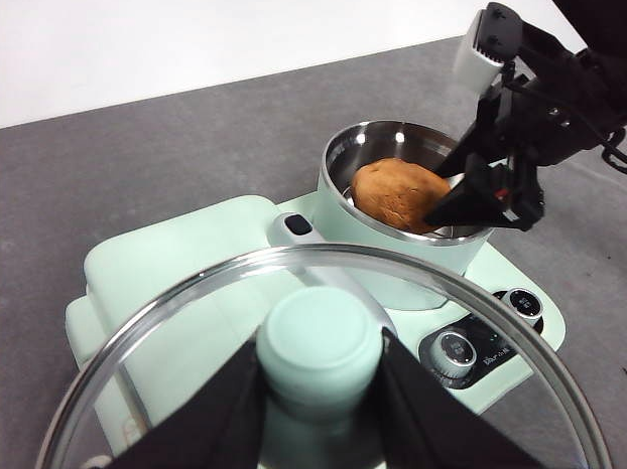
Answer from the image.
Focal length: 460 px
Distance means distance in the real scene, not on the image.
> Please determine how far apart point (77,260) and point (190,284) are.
Going straight from point (77,260) to point (190,284) covers 33.5 cm.
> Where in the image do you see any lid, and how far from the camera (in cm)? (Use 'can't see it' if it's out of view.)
(323,346), 10.2 cm
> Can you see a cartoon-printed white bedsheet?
no
